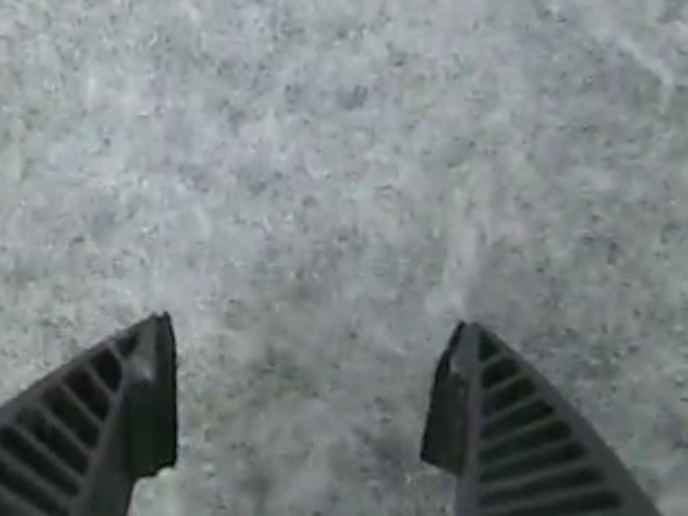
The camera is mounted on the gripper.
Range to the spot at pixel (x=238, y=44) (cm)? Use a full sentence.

The spot at pixel (x=238, y=44) lies at roughly 18.3 centimeters from the camera.

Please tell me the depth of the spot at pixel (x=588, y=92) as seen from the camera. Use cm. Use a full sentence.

The spot at pixel (x=588, y=92) lies at roughly 18.4 centimeters from the camera.

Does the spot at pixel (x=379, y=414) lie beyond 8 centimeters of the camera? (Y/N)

Y

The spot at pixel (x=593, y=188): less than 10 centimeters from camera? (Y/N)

N

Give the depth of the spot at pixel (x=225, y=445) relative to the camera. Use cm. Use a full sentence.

As far as I can tell, the spot at pixel (x=225, y=445) is 16.0 centimeters from the camera.

